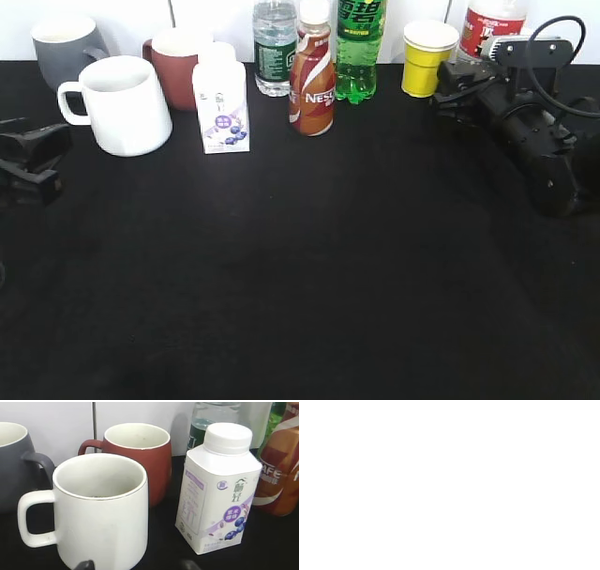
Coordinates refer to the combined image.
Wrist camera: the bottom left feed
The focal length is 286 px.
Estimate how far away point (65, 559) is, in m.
0.264
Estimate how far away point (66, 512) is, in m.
0.233
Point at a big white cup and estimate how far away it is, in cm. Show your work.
Pixel: (101, 514)
Edges: (17, 515), (147, 515)
Size in pixels = 147 - 17 = 130 px
Real size ≈ 11.2 cm
Distance = focal length * real size / size in pixels = 286 * 11.2 / 130 = 24.6 cm
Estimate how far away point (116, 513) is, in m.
0.228
